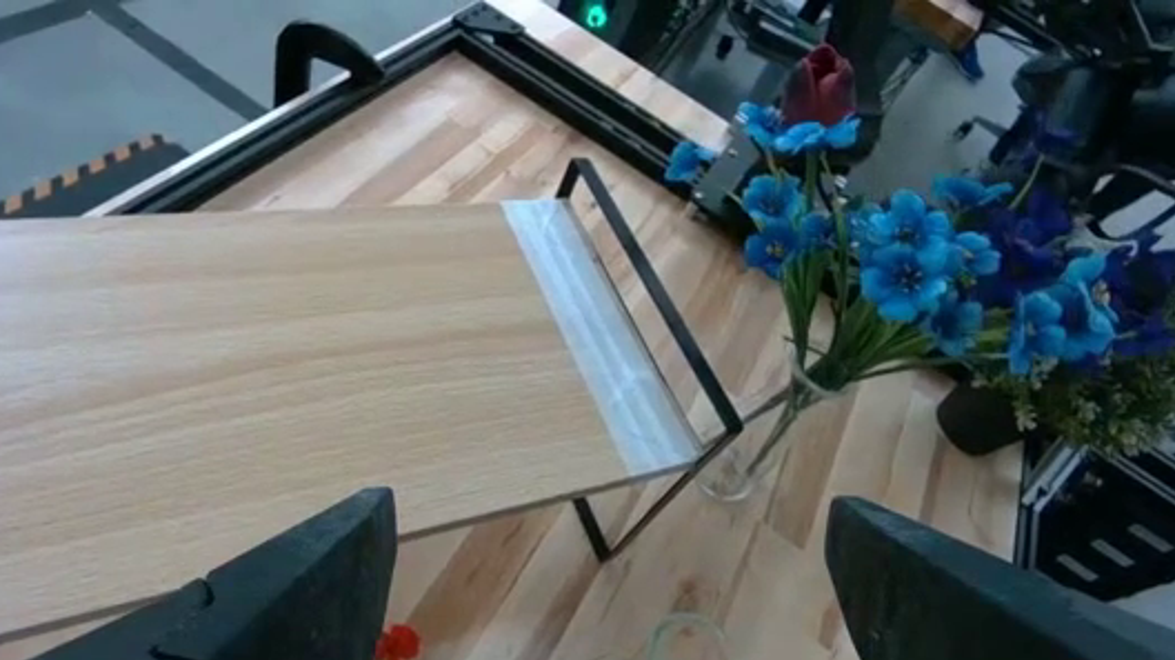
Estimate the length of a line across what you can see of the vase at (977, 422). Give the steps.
Actual span ≈ 6.8 cm
Endpoints: (964, 385), (989, 452)
Apparent span = √((989 - 964)² + (452 - 385)²) = 72 px
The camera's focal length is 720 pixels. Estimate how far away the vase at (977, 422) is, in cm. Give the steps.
Distance = focal length · actual span / apparent span = 720 · 6.8 / 72 = 68.0 cm
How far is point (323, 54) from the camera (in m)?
0.64
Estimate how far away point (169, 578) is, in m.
0.27
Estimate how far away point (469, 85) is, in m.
0.74
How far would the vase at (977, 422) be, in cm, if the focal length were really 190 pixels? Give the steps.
Distance = focal length · actual span / apparent span = 190 · 6.8 / 72 = 17.9 cm
